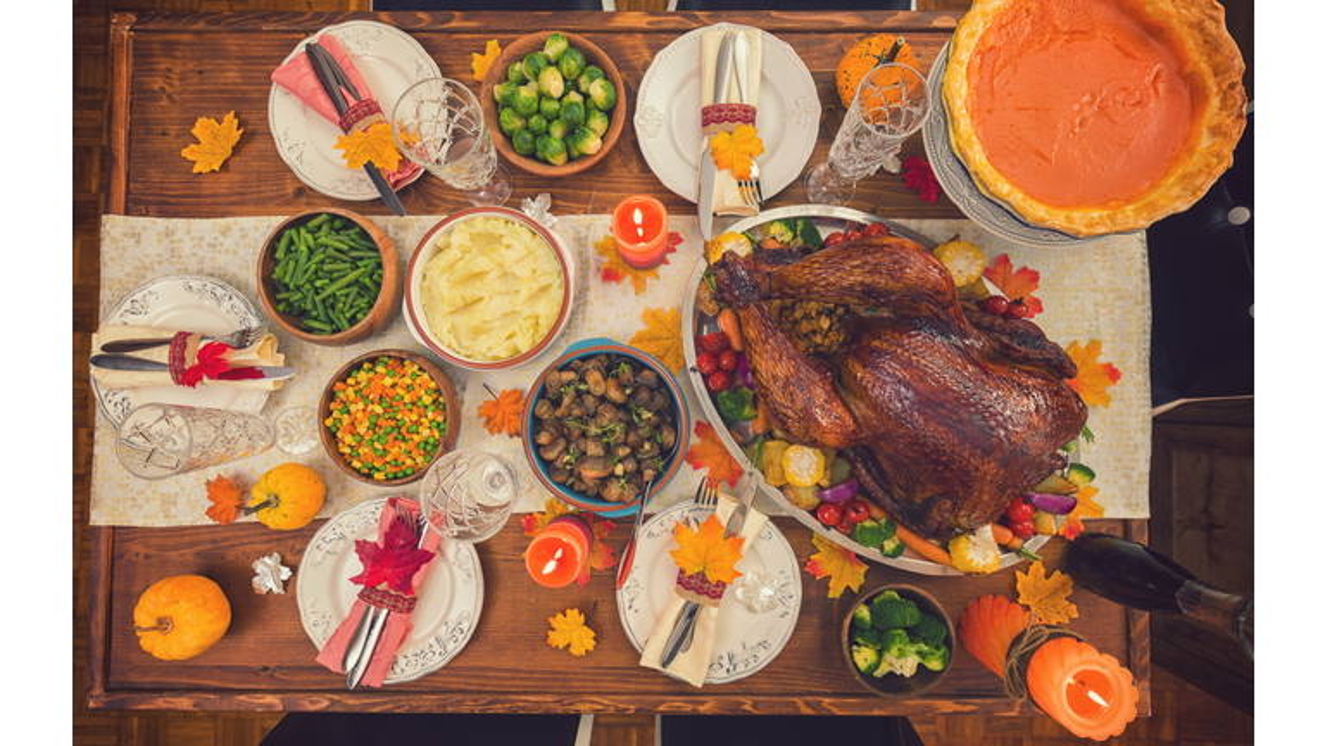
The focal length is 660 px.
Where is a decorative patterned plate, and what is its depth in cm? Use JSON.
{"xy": [967, 185], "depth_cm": 70.0}
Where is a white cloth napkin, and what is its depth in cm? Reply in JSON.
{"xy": [706, 613], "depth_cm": 79.2}
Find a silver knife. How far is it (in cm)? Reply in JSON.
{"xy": [166, 366], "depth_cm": 78.6}
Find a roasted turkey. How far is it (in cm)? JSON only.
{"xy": [906, 382], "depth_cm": 72.7}
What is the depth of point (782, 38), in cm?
85.0
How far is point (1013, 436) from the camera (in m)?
0.707
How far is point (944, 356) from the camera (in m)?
0.728
